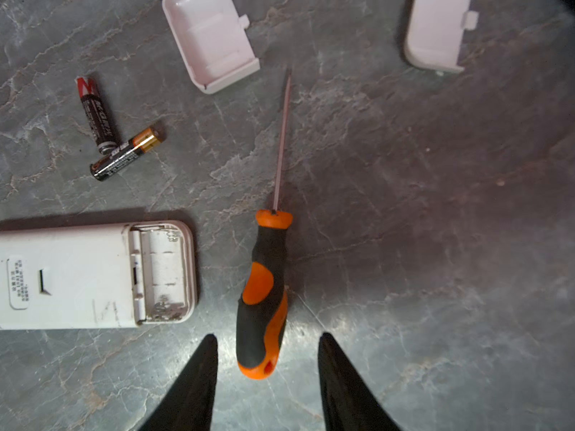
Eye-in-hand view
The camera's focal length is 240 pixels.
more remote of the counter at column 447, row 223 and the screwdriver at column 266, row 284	The counter.
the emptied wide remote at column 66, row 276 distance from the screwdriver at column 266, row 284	11 centimetres.
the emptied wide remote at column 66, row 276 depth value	12 centimetres.
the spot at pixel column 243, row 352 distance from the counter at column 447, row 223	12 centimetres.
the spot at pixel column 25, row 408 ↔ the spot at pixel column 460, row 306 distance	27 centimetres.
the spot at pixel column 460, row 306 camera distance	14 centimetres.
